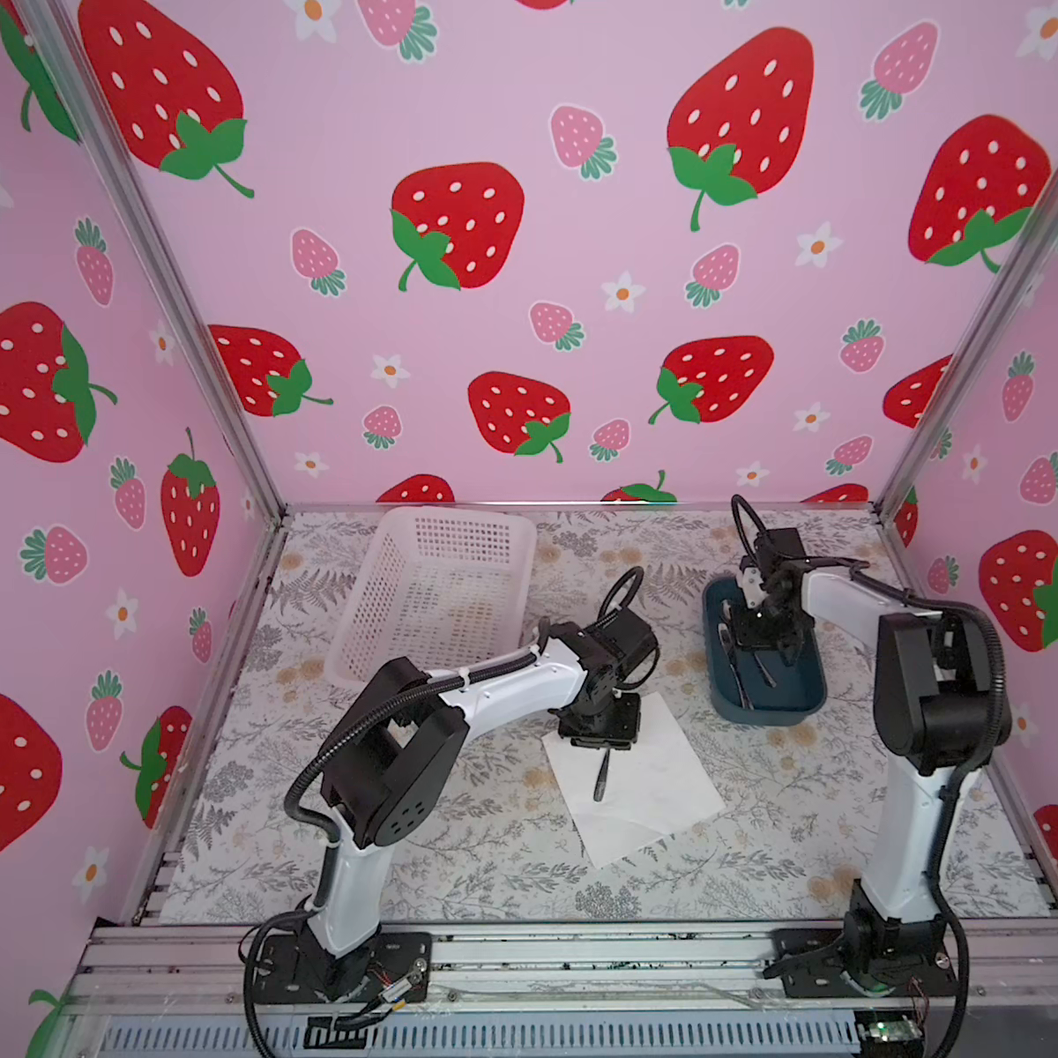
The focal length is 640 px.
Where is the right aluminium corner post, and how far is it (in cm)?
(975, 383), 103.9 cm
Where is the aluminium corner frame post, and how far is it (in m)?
(215, 341), 1.008 m
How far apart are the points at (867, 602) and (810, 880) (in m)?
0.40
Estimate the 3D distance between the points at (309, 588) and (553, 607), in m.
0.43
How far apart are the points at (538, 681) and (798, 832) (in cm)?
48.6
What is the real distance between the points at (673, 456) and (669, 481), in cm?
6.1
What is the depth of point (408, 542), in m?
1.11
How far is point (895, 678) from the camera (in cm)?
57.4
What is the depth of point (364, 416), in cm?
113.2
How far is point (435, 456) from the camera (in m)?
1.19
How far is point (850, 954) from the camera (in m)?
0.70
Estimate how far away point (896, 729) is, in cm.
57.9
